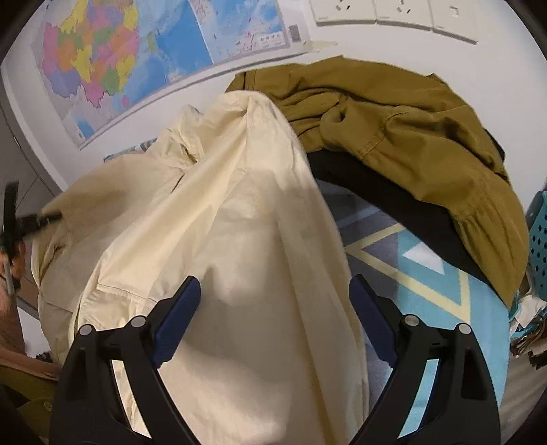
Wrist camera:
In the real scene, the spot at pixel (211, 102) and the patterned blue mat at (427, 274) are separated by 16 inches, point to point.
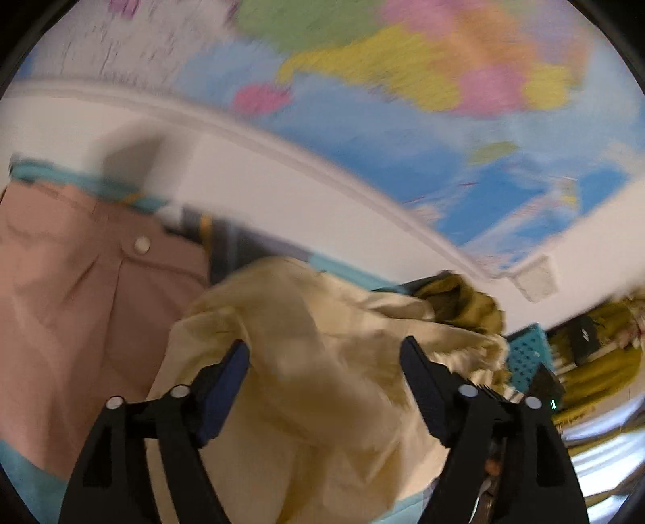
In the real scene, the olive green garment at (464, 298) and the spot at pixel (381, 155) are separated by 10 inches, point to point.
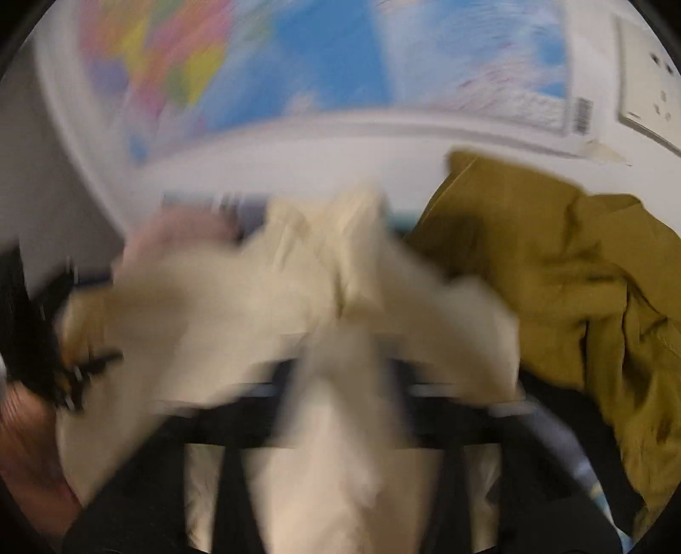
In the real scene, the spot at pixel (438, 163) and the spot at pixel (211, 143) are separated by 12 inches, point to point.
